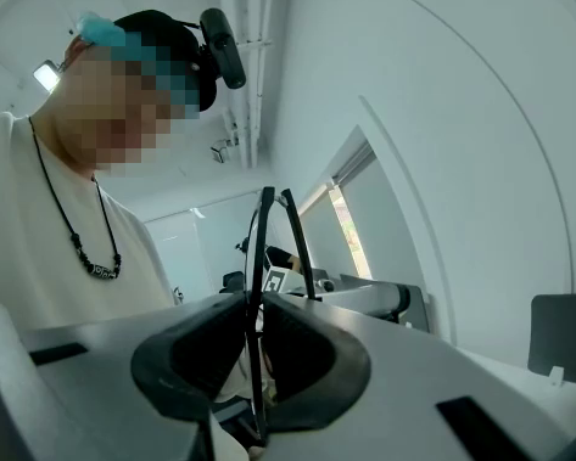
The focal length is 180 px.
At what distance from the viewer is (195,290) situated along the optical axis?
2.443 meters

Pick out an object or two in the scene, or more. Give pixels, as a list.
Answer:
- thin black-rimmed glasses (259,234)

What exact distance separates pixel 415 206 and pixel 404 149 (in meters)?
0.229

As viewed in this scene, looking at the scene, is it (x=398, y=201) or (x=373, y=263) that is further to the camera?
(x=373, y=263)

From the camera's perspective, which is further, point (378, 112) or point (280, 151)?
point (280, 151)

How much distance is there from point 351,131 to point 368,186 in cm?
41.4

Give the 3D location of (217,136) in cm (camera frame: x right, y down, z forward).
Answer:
(-114.1, -154.8, 261.9)

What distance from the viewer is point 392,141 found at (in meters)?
0.691

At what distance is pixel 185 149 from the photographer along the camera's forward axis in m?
2.562

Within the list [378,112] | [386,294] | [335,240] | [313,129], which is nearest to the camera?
[386,294]

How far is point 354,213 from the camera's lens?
143.0 cm

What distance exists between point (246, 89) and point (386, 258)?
1922mm

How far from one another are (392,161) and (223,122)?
2.743 m

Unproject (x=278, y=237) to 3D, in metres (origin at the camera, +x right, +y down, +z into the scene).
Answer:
(-0.140, 0.109, 2.713)

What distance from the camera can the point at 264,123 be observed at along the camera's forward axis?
7.361 ft

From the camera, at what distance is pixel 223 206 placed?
8.726 feet

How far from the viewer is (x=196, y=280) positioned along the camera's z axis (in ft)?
8.082

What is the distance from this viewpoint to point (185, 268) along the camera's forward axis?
2.448 meters
